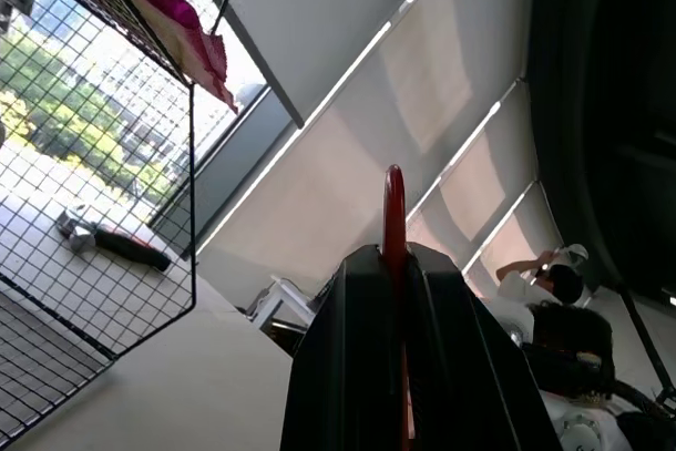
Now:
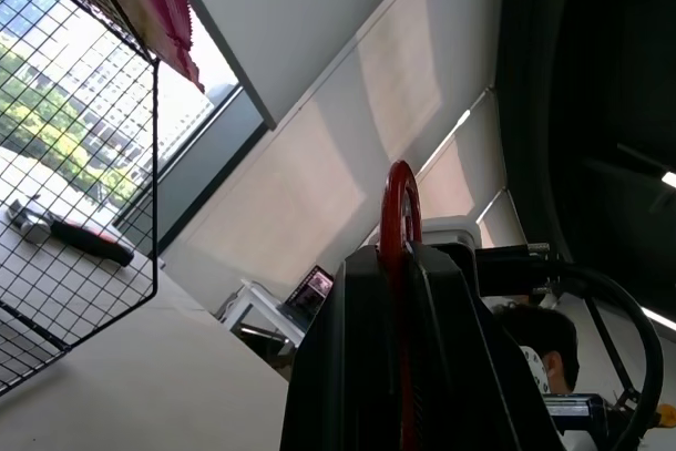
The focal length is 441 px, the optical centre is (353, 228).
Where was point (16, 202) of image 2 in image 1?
[62, 215]
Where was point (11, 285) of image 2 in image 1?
[64, 298]
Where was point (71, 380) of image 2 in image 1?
[120, 389]
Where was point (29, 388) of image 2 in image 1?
[83, 398]
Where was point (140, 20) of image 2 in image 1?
[177, 52]
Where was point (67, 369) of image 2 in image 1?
[116, 378]
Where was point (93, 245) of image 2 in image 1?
[134, 252]
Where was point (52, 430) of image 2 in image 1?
[107, 438]
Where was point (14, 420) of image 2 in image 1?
[74, 429]
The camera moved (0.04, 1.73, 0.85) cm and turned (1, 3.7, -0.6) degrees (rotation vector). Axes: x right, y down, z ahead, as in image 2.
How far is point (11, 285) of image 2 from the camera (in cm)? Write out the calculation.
Match in image 1: (64, 298)
Lens distortion: small
Without the rotation = (64, 298) rotated by (-1, -3.7, 0.6) degrees = (20, 306)
Parallax in y = 306 − 285 = 21 px
Pixels from centre = 306 − 228 = 78 px
Depth = (focal length × move down − pixels from centre × move ahead) ÷ parallax = (441 × 1.73 − 78 × 0.85) ÷ 21 = (762.93 − 66.3) ÷ 21 = 696.63 ÷ 21 = 33.2 cm
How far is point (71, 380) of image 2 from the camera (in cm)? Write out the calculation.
Match in image 1: (120, 389)
Lens distortion: small
Without the rotation = (120, 389) rotated by (-1, -3.7, 0.6) degrees = (79, 401)
Parallax in y = 401 − 380 = 21 px
Pixels from centre = 401 − 228 = 173 px
Depth = (focal length × move down − pixels from centre × move ahead) ÷ parallax = (441 × 1.73 − 173 × 0.85) ÷ 21 = (762.93 − 147.05) ÷ 21 = 615.88 ÷ 21 = 29.3 cm
